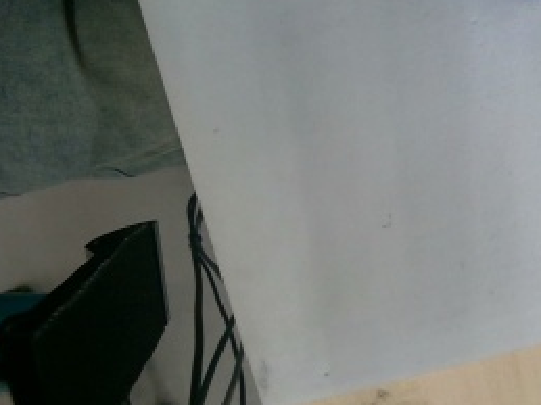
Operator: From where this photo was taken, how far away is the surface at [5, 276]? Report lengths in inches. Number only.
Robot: 35.2
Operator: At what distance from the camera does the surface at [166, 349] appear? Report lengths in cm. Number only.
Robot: 91.5
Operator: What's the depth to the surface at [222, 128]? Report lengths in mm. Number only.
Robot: 244
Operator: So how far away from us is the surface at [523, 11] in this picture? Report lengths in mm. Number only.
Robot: 227
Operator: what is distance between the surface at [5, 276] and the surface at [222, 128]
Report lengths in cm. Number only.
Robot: 81.8
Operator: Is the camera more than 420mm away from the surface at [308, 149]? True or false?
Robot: False
